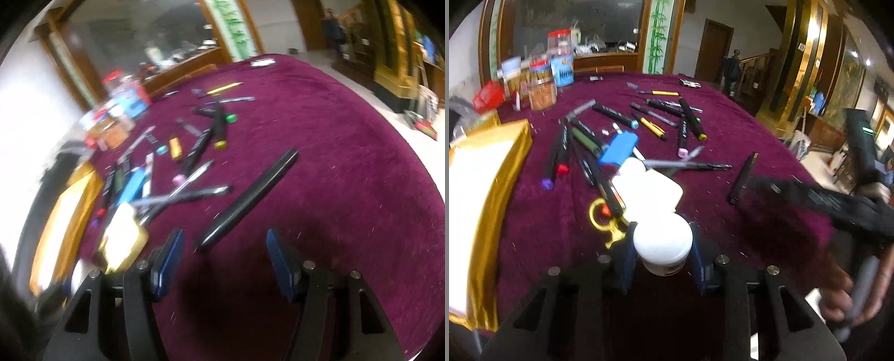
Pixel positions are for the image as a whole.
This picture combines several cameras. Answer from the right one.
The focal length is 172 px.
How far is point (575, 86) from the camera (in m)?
0.422
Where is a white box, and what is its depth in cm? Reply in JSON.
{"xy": [647, 191], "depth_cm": 17.2}
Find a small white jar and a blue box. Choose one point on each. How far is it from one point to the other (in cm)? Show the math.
Small white jar: at (663, 247), depth: about 9.2 cm
Blue box: at (618, 148), depth: about 21.0 cm
Gap across the image: about 9.8 cm
Depth gap = 21.0 - 9.2 = 11.8 cm
Total distance = sqrt(gap across the image^2 + depth gap^2) = sqrt(9.8^2 + 11.8^2) = 15.3 cm
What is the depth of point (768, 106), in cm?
181.1
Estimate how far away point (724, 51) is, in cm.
357.0
